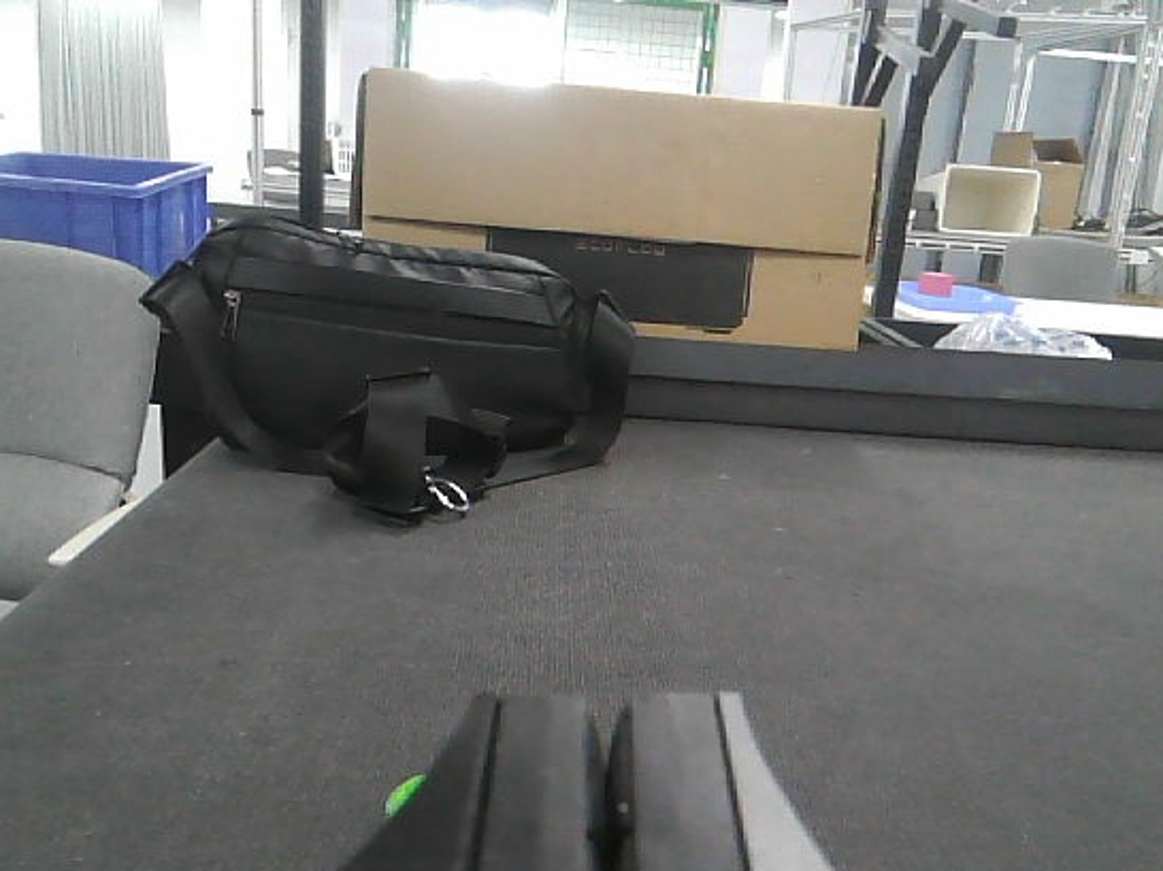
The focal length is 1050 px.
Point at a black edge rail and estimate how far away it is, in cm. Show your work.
Pixel: (953, 392)
Edges: (960, 439), (963, 354)
Size in pixels = √((963 − 960)² + (439 − 354)²) = 85 px
Real size ≈ 7.8 cm
Depth = focal length × real size ÷ size in pixels = 1050 × 7.8 ÷ 85 = 96.4 cm
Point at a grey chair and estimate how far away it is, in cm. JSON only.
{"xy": [24, 405], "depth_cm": 112.9}
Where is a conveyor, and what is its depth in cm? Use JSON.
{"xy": [891, 637], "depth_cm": 55.2}
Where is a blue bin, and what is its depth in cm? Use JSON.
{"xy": [69, 201], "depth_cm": 136.8}
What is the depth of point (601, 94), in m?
0.906
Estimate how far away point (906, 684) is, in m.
0.505
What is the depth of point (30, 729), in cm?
42.1
